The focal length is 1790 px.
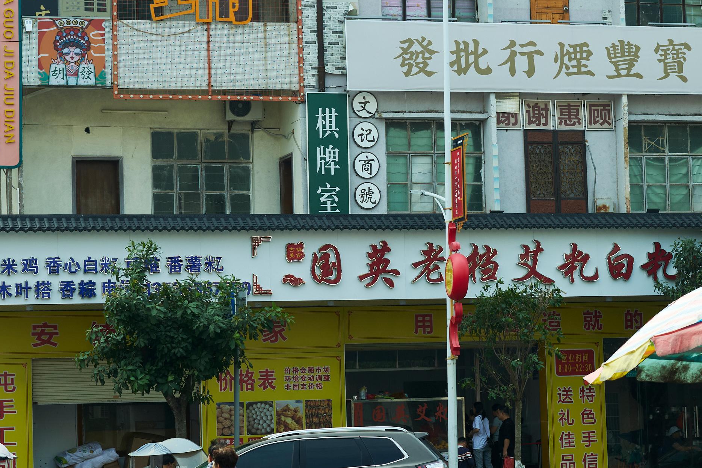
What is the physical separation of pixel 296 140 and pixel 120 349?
5.87m

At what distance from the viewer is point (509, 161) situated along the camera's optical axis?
31788 mm

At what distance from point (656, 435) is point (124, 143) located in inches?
429

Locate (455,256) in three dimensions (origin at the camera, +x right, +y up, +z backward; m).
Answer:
(1.55, -0.34, -26.61)

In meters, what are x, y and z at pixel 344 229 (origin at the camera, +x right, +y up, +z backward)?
(-0.10, 0.08, -29.75)

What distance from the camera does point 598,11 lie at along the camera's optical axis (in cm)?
3214

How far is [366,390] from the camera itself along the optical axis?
103 ft

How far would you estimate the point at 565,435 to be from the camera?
105ft

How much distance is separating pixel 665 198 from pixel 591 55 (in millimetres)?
3034

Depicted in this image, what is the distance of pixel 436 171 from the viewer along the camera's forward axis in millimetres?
31680

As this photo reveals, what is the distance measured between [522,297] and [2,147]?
8.72 metres

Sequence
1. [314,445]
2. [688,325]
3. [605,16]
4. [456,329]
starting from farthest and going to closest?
[605,16], [456,329], [314,445], [688,325]

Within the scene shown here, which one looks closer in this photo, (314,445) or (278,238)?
(314,445)

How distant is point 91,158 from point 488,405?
323 inches

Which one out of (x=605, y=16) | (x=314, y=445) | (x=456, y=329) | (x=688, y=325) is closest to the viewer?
(x=688, y=325)

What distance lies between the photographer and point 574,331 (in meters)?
32.2

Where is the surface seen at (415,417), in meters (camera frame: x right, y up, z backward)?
(1.13, -3.19, -31.50)

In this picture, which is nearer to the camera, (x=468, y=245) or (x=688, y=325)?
(x=688, y=325)

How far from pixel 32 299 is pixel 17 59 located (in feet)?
13.1

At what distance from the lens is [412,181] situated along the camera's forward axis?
3148 cm

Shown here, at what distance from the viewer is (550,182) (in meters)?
32.0

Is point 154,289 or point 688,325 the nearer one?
point 688,325

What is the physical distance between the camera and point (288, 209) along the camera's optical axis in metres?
32.1
